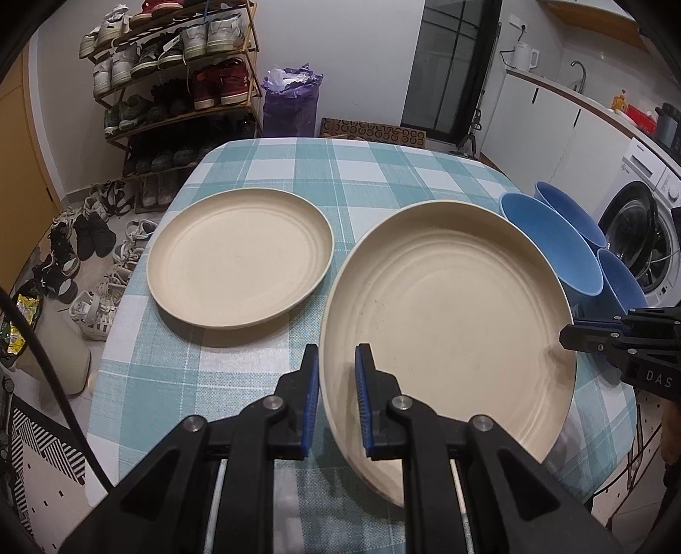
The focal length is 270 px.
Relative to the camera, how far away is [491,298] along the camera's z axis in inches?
6.56

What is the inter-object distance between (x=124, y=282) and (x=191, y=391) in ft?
2.267

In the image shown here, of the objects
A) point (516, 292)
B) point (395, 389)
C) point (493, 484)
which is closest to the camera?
point (493, 484)

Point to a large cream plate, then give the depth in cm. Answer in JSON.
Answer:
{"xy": [452, 315], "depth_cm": 15.8}

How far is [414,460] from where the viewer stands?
5.3cm

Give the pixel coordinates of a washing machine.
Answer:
[646, 238]

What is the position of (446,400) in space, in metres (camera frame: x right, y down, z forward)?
(0.063, 0.073, 0.136)

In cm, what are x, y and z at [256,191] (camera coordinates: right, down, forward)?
(-10.6, -10.8, 30.9)

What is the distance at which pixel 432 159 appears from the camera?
51.5cm

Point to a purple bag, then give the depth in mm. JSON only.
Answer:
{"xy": [291, 100], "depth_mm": 675}

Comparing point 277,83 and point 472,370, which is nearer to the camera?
point 472,370

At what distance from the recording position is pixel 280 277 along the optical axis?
25.2cm

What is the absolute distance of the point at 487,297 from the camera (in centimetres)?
16.6

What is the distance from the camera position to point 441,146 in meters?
1.774

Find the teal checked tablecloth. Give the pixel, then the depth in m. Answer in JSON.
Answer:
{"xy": [341, 169], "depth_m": 0.422}

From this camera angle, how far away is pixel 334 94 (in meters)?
0.945

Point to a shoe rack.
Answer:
(177, 78)

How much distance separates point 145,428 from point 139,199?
4.205 feet

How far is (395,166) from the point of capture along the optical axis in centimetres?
45.6

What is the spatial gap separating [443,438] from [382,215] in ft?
1.023

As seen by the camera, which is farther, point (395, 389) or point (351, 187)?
point (351, 187)

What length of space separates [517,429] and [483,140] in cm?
224.1
